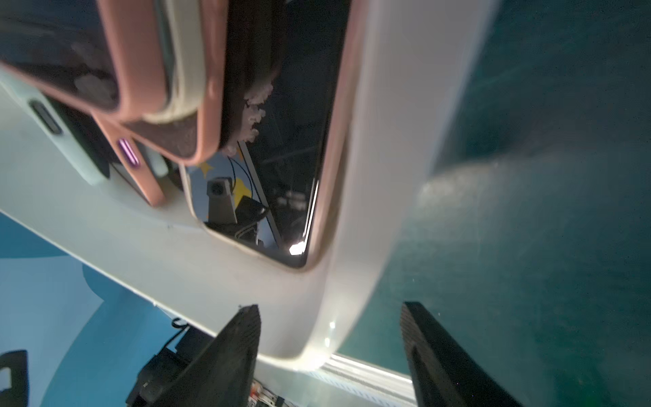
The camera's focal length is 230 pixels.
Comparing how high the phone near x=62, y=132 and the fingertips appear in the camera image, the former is higher.
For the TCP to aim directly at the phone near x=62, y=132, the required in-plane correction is 0.163 m left and 0.058 m up.
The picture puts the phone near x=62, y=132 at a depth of 0.136 m.
